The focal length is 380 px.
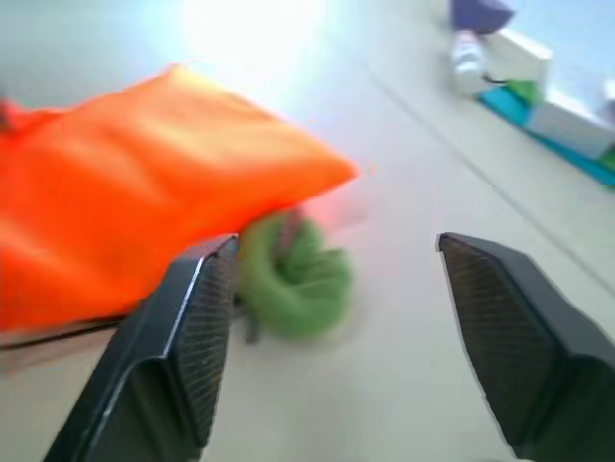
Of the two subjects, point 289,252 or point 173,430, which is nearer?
point 173,430

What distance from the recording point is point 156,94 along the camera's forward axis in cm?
22.1

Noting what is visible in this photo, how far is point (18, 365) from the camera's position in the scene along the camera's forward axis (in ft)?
0.478

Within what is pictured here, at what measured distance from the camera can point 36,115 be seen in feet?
0.634

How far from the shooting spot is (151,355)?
57mm

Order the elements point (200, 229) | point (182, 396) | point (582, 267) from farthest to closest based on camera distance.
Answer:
point (582, 267) → point (200, 229) → point (182, 396)

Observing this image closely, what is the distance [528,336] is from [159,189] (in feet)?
0.484

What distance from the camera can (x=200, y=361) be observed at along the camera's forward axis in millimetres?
69

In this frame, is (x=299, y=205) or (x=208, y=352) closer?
(x=208, y=352)

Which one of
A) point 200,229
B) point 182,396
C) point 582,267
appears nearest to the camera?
point 182,396

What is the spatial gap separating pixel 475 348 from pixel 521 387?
0.017m

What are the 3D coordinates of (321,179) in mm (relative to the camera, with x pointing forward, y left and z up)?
(207, -10, 28)

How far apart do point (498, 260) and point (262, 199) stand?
12.6cm

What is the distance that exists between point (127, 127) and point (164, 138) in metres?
0.020

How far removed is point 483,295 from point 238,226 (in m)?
0.122

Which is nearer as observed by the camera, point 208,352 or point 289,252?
point 208,352

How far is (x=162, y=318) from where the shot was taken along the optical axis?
64mm

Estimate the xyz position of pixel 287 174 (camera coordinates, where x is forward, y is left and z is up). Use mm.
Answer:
(194, 8, 28)

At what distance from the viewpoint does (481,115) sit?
39.5cm

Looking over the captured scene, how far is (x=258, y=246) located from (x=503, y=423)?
12.0 cm

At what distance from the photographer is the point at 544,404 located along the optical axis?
0.203 feet

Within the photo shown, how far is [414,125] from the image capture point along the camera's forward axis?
0.346 meters

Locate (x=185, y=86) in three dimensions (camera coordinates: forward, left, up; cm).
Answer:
(23.5, 7.2, 8.9)
